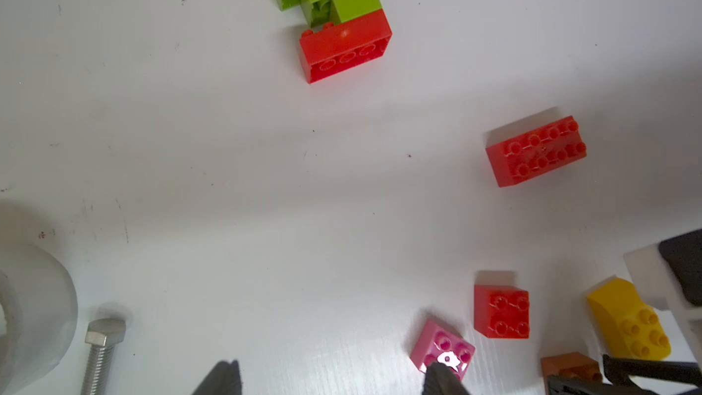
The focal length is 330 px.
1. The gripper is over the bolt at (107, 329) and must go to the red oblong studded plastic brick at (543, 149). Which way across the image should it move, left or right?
Right
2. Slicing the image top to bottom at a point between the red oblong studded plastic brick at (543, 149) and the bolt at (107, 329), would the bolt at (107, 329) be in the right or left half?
Left
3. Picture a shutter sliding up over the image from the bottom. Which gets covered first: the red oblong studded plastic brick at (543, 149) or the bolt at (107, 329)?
The bolt
